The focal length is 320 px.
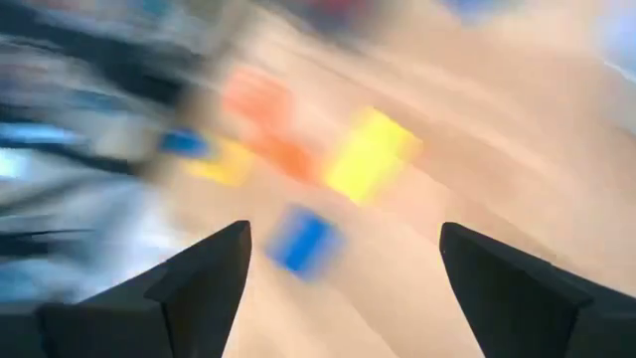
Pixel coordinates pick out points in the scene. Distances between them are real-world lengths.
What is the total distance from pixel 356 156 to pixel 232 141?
20.7 centimetres

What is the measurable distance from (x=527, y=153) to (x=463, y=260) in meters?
0.205

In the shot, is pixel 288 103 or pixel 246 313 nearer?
pixel 246 313

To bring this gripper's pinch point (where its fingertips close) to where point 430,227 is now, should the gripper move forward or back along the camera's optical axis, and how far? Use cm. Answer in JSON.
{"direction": "forward", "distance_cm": 16.7}

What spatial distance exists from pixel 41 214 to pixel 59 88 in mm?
216

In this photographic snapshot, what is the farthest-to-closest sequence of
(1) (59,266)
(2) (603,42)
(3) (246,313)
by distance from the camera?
(1) (59,266)
(3) (246,313)
(2) (603,42)

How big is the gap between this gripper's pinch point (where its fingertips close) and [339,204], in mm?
225

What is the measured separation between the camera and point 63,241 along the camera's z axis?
56.8cm

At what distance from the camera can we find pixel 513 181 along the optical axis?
248 millimetres

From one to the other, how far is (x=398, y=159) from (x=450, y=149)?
0.048m

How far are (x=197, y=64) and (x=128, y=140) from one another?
0.189 metres

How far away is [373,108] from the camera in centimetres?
33.8

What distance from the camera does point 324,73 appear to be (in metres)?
0.391

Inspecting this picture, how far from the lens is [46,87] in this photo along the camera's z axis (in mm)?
500

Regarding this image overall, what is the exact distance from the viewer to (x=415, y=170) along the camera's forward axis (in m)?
0.296

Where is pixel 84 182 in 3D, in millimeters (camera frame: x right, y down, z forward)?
(-402, 11, 552)

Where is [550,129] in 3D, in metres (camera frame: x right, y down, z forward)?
(0.178, -0.035, 0.242)

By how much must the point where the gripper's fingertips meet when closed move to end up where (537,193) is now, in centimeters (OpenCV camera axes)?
(15.4, -0.6, 12.8)

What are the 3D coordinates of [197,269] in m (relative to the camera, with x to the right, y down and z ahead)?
(-0.025, 0.019, 0.067)

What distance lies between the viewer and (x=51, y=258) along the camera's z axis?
22.69 inches

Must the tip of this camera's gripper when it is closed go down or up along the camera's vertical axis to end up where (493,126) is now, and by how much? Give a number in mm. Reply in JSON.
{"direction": "up", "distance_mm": 60}

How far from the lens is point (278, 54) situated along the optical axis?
0.449 meters

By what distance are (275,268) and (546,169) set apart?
27.1 centimetres

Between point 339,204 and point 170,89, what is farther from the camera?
point 170,89

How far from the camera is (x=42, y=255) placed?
568 mm

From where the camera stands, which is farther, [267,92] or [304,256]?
[267,92]

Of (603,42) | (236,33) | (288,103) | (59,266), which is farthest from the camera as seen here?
(59,266)
